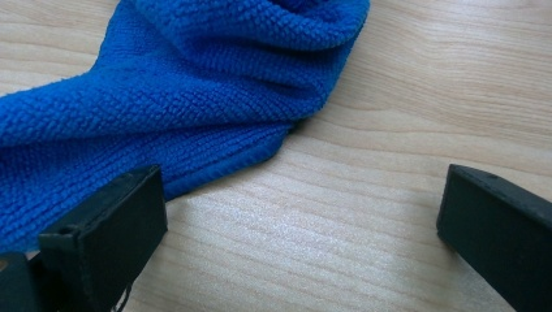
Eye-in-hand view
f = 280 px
> What's the length of the vector from the blue cloth at [162, 91] to the spot at pixel [548, 148]?
A: 0.144m
B: 0.418m
C: 0.245m
A
> what is distance of the spot at pixel [344, 151] to the camera
A: 0.011m
B: 0.110m
C: 0.051m
D: 0.023m
B
> Camera distance of the blue cloth at [162, 91]?
A: 0.141m
B: 0.053m
C: 0.086m
C
> Measure the spot at pixel [337, 120] to the spot at pixel [401, 216], straight line.
A: 0.388m
B: 0.044m
C: 0.188m
D: 0.091m
B
> Compute the depth of the spot at pixel [337, 120] in camera coordinates.
A: 0.048m
B: 0.075m
C: 0.116m
C
> Which of the two, the spot at pixel [63, 34] or the spot at pixel [401, 216], is further from the camera?
A: the spot at pixel [63, 34]
B: the spot at pixel [401, 216]
A
> camera to the spot at pixel [548, 148] distance pls
A: 0.110m
B: 0.238m
C: 1.122m
D: 0.517m
A
